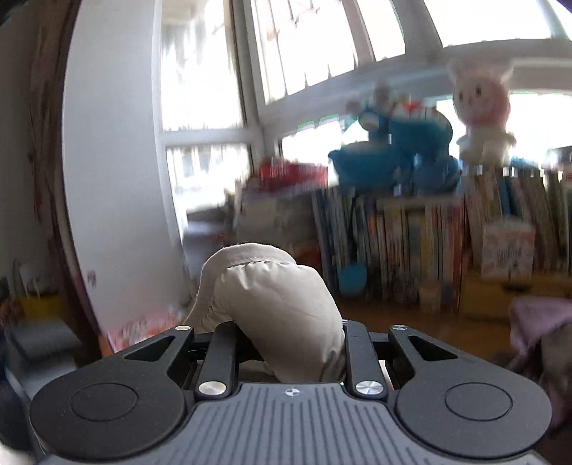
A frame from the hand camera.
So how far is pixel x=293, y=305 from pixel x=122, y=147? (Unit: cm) 79.6
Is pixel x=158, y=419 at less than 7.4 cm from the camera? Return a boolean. True
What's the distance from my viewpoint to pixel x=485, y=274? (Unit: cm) 43.7
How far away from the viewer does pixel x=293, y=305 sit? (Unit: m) 0.089
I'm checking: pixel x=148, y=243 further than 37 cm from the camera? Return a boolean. True
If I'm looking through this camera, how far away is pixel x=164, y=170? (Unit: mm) 728
